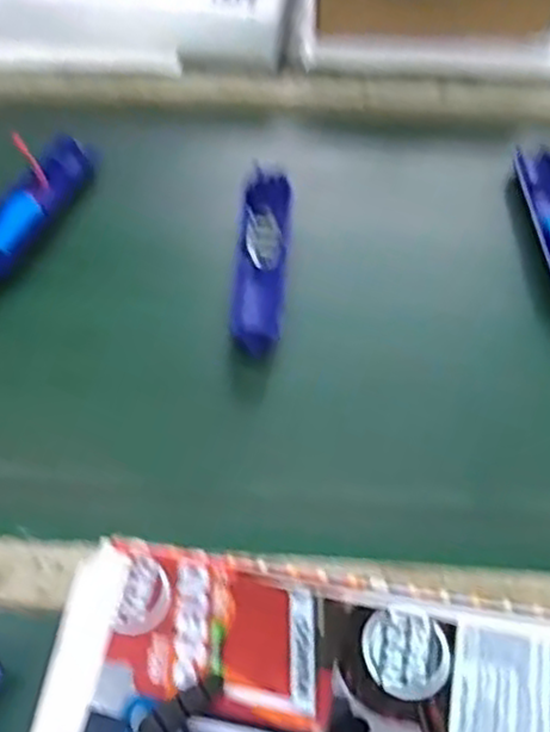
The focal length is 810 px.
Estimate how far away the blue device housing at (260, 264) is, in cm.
57.3
